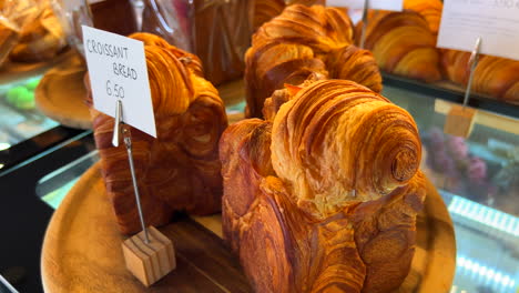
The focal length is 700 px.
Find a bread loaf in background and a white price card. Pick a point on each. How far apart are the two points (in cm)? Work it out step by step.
Bread loaf in background: at (304, 53), depth ≈ 53.0 cm
White price card: at (119, 77), depth ≈ 43.1 cm
Difference in the image plane ≈ 12.4 cm
Depth difference = 53.0 - 43.1 = 9.9 cm
Distance = sqrt(difference in the image plane^2 + depth difference^2) = sqrt(12.4^2 + 9.9^2) = 15.9 cm
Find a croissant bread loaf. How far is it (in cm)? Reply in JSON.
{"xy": [172, 149], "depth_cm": 48.9}
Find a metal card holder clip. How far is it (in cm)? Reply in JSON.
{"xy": [148, 238], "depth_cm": 47.7}
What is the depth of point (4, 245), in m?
0.511
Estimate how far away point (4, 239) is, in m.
0.517
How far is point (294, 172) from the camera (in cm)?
38.8
